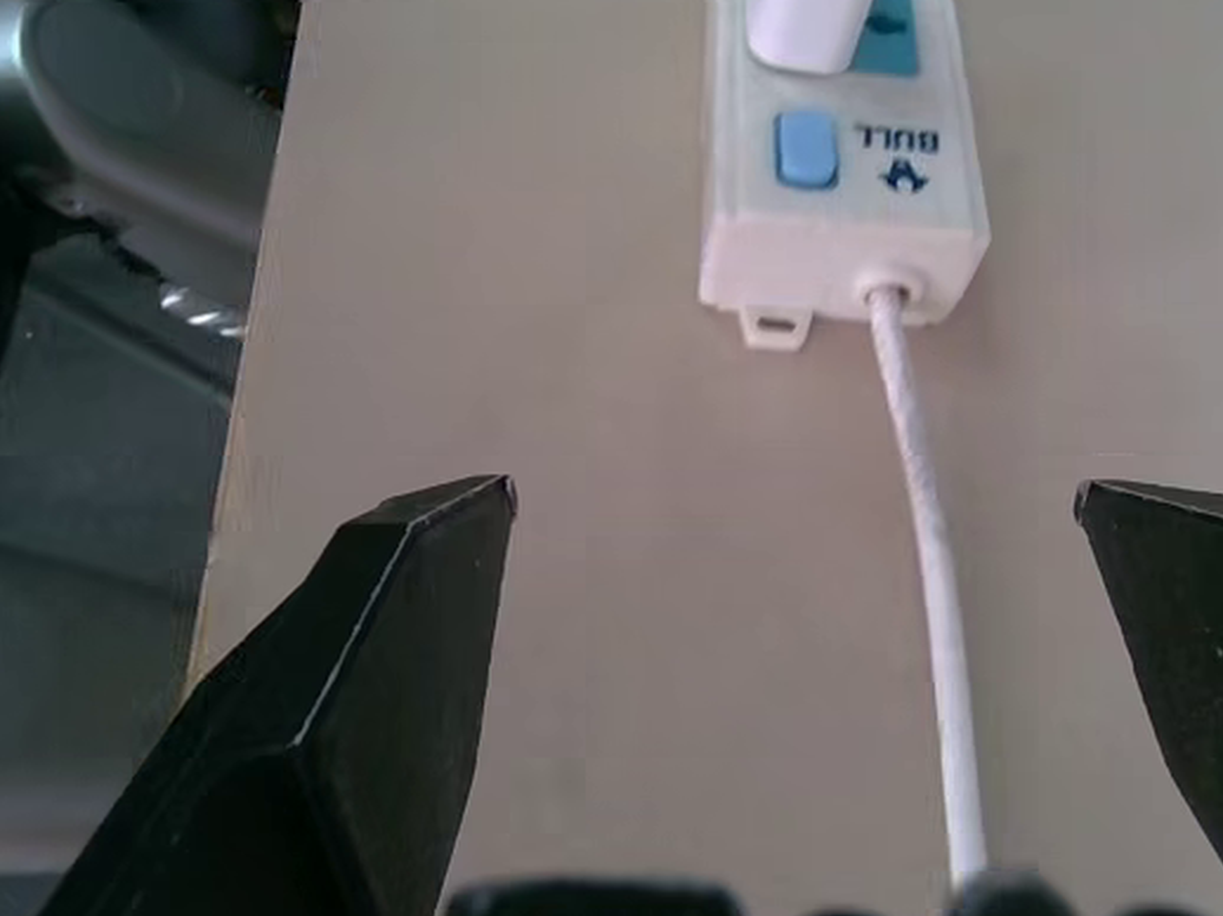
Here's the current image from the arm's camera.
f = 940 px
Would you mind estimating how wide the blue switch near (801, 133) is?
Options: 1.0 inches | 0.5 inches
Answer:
0.5 inches
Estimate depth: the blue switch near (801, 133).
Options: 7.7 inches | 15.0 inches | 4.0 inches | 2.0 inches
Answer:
7.7 inches
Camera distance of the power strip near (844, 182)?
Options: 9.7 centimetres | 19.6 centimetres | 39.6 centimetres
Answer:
19.6 centimetres
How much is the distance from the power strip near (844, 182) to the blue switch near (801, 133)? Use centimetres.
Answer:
1.4 centimetres
